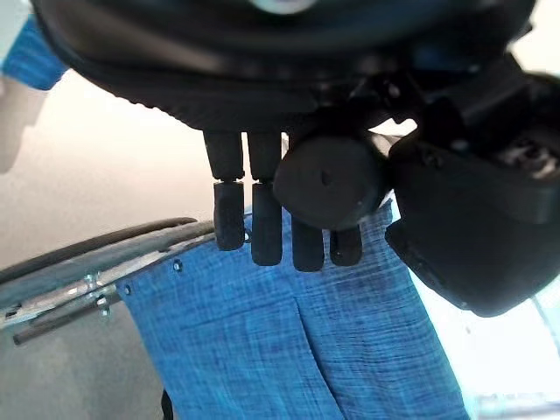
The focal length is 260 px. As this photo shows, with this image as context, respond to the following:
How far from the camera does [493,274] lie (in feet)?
0.21

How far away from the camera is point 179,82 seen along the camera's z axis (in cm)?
5.6

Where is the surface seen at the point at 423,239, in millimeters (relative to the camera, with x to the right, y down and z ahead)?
(38, 6, 77)

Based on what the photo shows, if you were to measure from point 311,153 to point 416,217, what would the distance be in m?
0.04

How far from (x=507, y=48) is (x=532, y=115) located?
0.01 metres

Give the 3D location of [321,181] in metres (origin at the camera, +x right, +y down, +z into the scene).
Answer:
(0.008, -0.011, 0.078)

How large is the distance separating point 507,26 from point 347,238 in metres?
0.09

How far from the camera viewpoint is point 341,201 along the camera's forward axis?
3.07 inches

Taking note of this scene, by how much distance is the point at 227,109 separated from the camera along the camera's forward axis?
0.07m

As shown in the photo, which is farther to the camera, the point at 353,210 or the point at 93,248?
the point at 93,248

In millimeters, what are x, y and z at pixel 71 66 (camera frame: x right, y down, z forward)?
(-46, -32, 55)

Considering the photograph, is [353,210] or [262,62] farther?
[353,210]

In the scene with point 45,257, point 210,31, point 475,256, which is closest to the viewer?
point 210,31

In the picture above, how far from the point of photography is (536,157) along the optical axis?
0.05 m

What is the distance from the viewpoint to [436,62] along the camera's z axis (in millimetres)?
56

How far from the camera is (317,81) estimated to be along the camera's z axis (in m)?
0.06

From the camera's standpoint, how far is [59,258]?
15.8cm

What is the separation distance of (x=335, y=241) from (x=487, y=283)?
0.240ft

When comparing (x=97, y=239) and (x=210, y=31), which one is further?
(x=97, y=239)

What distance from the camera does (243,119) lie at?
0.254 ft

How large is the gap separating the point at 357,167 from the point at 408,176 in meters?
0.01

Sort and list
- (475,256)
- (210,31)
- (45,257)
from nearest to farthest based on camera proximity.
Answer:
1. (210,31)
2. (475,256)
3. (45,257)

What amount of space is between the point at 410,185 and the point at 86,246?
0.625ft
